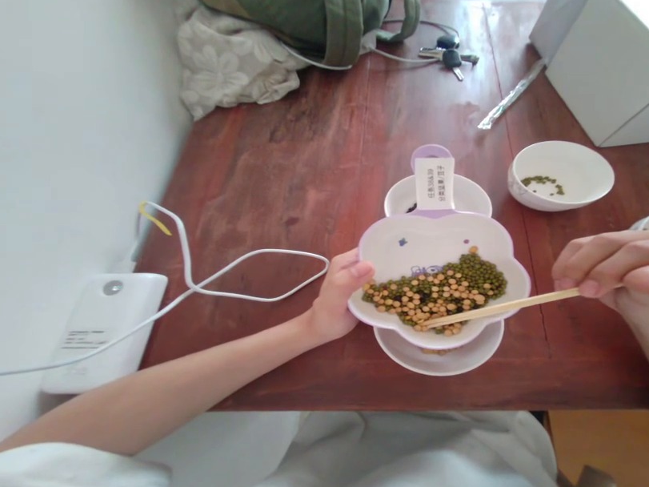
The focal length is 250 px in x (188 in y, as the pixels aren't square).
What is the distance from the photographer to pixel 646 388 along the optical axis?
0.165m

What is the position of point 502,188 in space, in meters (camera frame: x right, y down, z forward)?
(0.238, -0.103, 0.299)

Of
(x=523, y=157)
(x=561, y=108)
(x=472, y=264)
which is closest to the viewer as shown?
(x=472, y=264)

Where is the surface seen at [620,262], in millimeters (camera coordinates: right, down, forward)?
(169, 14, 104)

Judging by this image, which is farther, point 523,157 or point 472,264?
point 523,157

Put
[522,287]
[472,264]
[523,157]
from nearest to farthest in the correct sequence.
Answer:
[522,287] < [472,264] < [523,157]

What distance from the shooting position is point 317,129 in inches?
16.46

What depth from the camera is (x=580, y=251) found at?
128 millimetres

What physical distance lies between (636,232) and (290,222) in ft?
1.121

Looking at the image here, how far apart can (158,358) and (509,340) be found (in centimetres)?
38.8

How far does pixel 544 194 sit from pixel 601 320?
0.218m

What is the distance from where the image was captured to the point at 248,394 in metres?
0.284

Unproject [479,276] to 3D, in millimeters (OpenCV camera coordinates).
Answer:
(135, 39, 198)

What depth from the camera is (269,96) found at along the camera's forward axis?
0.452 metres

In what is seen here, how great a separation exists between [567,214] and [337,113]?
396 millimetres

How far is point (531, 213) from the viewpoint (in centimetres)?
27.7

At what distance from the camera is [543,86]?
0.358 metres

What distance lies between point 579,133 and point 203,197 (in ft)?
1.860

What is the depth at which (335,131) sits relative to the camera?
40.8 cm

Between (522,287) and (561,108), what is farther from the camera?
(561,108)

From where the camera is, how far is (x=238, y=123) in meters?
0.452

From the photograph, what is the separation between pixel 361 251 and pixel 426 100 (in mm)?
400
